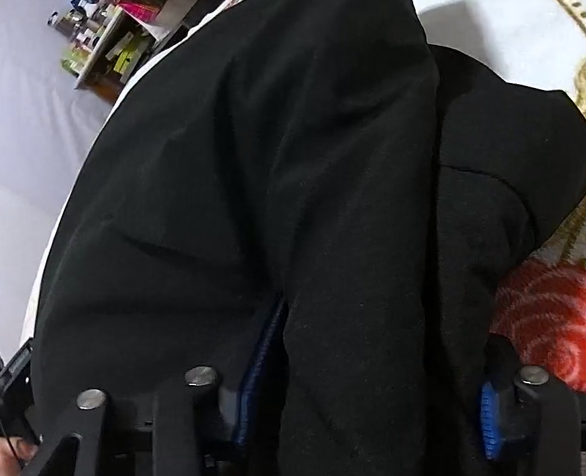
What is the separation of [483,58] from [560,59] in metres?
0.043

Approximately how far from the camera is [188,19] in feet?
4.257

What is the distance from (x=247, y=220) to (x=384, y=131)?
2.45 inches

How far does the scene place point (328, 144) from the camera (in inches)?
4.64

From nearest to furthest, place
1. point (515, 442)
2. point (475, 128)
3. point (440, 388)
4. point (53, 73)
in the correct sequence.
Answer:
point (515, 442), point (440, 388), point (475, 128), point (53, 73)

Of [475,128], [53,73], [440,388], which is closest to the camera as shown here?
[440,388]

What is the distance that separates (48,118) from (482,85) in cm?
194.7

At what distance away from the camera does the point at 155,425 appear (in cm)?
7.0

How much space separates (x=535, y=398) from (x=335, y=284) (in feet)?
0.181

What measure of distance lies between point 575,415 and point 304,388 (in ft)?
0.204

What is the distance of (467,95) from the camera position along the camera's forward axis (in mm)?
110

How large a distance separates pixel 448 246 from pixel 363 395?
43 millimetres

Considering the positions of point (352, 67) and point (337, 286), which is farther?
point (352, 67)

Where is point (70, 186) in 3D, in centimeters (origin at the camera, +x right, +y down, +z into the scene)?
(-103.5, -20.5, 154.1)

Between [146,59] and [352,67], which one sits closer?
[352,67]

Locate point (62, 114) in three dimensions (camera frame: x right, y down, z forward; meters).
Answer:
(-1.161, -0.557, 1.568)

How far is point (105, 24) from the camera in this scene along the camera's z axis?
155.5cm

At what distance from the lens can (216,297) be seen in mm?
148

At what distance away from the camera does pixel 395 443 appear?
0.234 ft

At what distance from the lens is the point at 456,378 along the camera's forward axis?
78mm

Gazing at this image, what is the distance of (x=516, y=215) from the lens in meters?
0.090

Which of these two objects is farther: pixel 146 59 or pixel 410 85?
pixel 146 59

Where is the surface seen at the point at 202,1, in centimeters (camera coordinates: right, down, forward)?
(-42.4, -96.7, 136.6)
